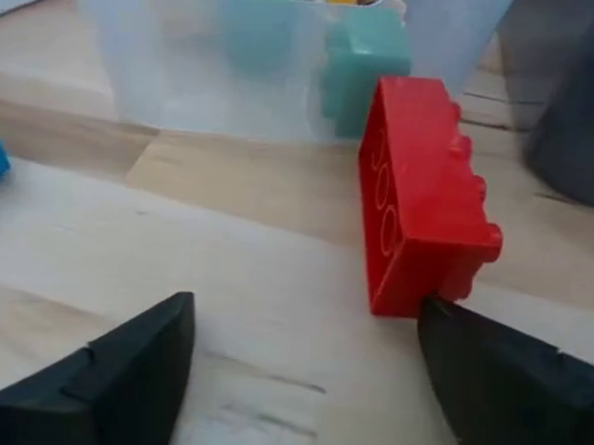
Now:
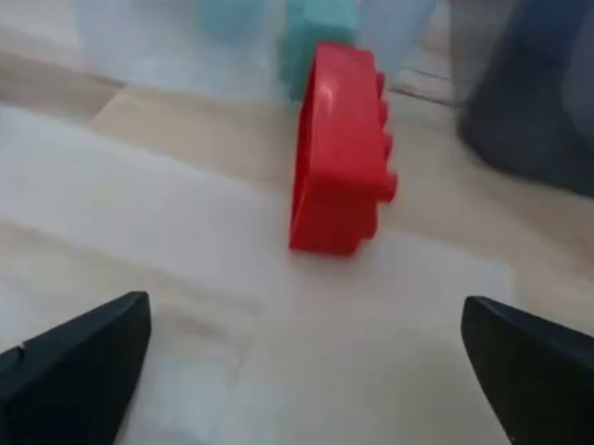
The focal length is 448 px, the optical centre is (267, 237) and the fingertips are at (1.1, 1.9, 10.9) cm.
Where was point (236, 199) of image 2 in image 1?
[293, 256]
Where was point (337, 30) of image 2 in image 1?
[392, 62]
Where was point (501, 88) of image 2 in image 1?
[575, 109]
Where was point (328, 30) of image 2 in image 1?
[381, 63]
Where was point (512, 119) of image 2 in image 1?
[591, 146]
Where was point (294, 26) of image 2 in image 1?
[338, 59]
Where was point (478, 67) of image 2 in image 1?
[545, 87]
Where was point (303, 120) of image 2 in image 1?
[367, 166]
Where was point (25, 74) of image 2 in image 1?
[54, 129]
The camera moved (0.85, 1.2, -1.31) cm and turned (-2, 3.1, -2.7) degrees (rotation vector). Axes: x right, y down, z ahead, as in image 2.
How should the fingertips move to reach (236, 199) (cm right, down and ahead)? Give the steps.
Same point in image 1: (293, 256)
Lens distortion: small
Corrected for the turn = (293, 256) rotated by (2, -3.1, 2.7) degrees = (268, 241)
Parallax in y = 241 - 199 = 42 px
Pixels from centre = 241 - 237 = 4 px
Depth = (focal length * move down - pixels from centre * move ahead) / parallax = (448 * 1.2 - 4 * (-1.31)) / 42 = (537.6 - (-5.24)) / 42 = 542.84 / 42 = 12.9 cm
Right of the camera = (x - centre x) * depth / focal length = (236 - 267) * 12.9 / 448 = -0.9 cm
Down from the camera = (y - centre y) * depth / focal length = (199 - 237) * 12.9 / 448 = -1.1 cm
Offset = (right, down, depth) - fingertips = (-0.9, -1.1, 12.9) - (1.1, 1.9, 10.9) = (-2.0, -3.0, 2.0) cm
Between the fingers? no
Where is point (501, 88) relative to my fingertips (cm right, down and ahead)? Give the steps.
Same point in image 1: (575, 109)
Lens distortion: small
Corrected for the turn = (575, 109) rotated by (2, -3.1, 2.7) degrees = (549, 111)
Parallax in x = 549 - 501 = 48 px
Pixels from centre = 549 - 267 = 282 px
Depth = (focal length * move right - pixels from centre * move ahead) / parallax = (448 * 0.85 - 282 * (-1.31)) / 48 = (380.8 - (-369.42)) / 48 = 750.22 / 48 = 15.6 cm
Right of the camera = (x - centre x) * depth / focal length = (501 - 267) * 15.6 / 448 = 8.1 cm
Down from the camera = (y - centre y) * depth / focal length = (88 - 237) * 15.6 / 448 = -5.2 cm
Offset = (right, down, depth) - fingertips = (8.1, -5.2, 15.6) - (1.1, 1.9, 10.9) = (7.0, -7.1, 4.7) cm
Between the fingers? no
